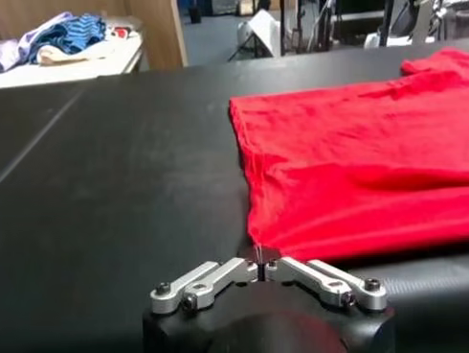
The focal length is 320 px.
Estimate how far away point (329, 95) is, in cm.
45.8
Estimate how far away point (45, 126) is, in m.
0.471
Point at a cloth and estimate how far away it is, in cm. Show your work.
Location: (76, 34)
Edge pixels: (29, 49), (104, 26)
Size in the image = √((104 − 29)² + (49 − 26)²) = 78 px
Actual size ≈ 19.5 cm
Distance = focal length × actual size ÷ size in the image = 320 × 19.5 ÷ 78 = 80.0 cm
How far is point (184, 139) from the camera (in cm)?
40.6
